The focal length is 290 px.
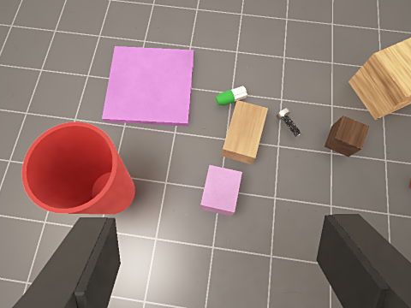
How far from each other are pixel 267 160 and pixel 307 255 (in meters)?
0.10

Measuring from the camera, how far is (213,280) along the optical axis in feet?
0.91

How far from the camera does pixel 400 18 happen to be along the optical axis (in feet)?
1.22

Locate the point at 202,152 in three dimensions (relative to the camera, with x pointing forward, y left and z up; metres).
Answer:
(0.314, 0.004, 0.001)

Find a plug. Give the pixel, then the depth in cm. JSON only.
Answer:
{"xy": [231, 96], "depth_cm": 32.0}

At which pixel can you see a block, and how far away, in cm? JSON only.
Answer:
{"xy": [221, 190], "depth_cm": 26.8}

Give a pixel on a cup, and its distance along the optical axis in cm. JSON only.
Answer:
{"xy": [77, 172], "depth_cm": 26.3}

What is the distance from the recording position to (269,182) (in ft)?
1.00

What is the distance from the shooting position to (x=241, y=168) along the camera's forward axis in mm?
310

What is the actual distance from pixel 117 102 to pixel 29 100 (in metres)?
0.10

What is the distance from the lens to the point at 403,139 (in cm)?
32.2

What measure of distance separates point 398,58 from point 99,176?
1.051ft

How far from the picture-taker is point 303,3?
37.7 centimetres

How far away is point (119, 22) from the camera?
1.195 ft

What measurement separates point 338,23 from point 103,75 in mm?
296

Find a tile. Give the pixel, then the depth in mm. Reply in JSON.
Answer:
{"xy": [149, 86], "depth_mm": 328}

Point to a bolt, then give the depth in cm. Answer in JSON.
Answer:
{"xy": [288, 122], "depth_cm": 31.6}

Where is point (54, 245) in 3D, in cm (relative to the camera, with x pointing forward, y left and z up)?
(28.3, 14.9, -9.0)

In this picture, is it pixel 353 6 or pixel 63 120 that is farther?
pixel 353 6

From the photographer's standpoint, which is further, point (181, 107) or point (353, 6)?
point (353, 6)

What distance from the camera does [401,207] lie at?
11.83 inches

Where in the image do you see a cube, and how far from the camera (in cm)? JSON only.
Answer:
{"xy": [347, 136], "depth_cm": 29.3}
